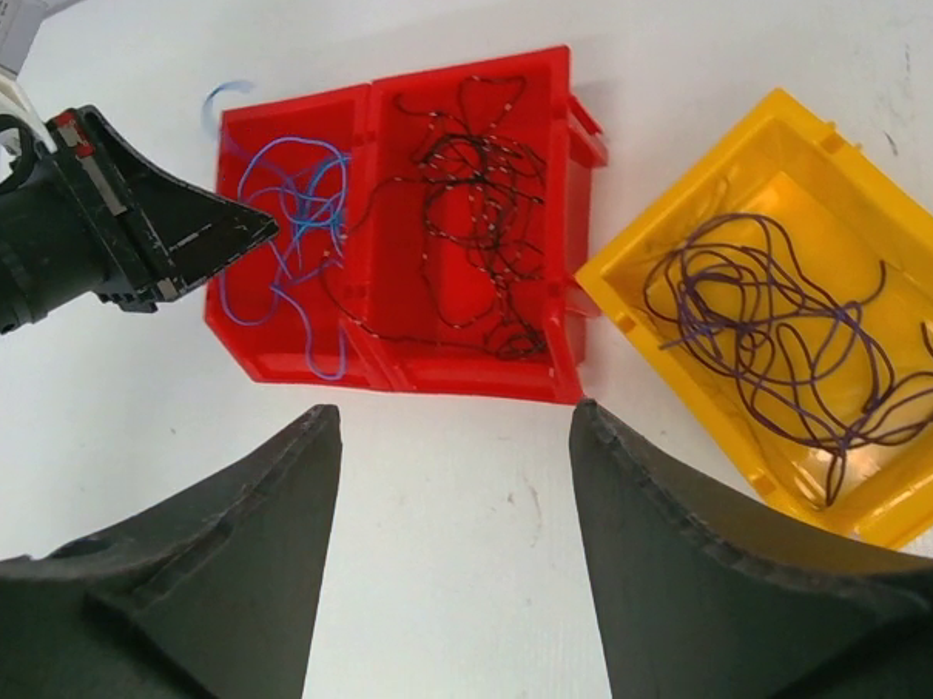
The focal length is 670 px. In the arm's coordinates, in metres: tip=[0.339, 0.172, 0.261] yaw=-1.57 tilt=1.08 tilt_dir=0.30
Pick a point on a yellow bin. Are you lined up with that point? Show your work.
Yellow bin: pixel (889, 232)
Going straight down, the gripper lands at: (669, 407)
Error right in the picture: about 0.104 m
Error up in the picture: about 0.072 m
Picture right, in the arm's axes = (cos(yaw), sin(yaw)) = (cos(-1.57), sin(-1.57)) = (0.001, -1.000)
Picture up, in the arm's axes = (-sin(yaw), cos(yaw)) = (1.000, 0.001)
Move = error right * picture right + error up * picture up = 0.104 * (0.001, -1.000) + 0.072 * (1.000, 0.001) = (0.072, -0.104) m
Goal = tip + move = (0.339, 0.172) + (0.072, -0.104) = (0.411, 0.068) m
Distance to move = sqrt(0.072^2 + (-0.104)^2) = 0.126 m
Lined up (within 0.02 m)? 0.126 >= 0.02, so no
